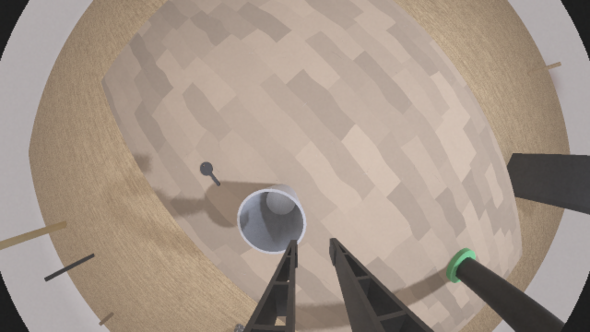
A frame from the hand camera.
sideways and vertical correction to aim the gripper at the key?
[A] 0.163 meters right and 0.033 meters up [B] 0.163 meters left and 0.033 meters up [C] 0.163 meters left and 0.033 meters down [D] 0.163 meters right and 0.033 meters down
[B] 0.163 meters left and 0.033 meters up
Distance the end effector must still advance to come level with the key?
[A] 0.352 meters [B] 0.186 meters [C] 0.098 meters
[B] 0.186 meters
How far is the cup from the end effector fingertips?
[A] 0.091 meters [B] 0.312 meters [C] 0.049 meters [D] 0.168 meters
[D] 0.168 meters
How far does point (159, 76) sit from the gripper fingertips?
[A] 0.425 meters [B] 0.203 meters
[A] 0.425 meters
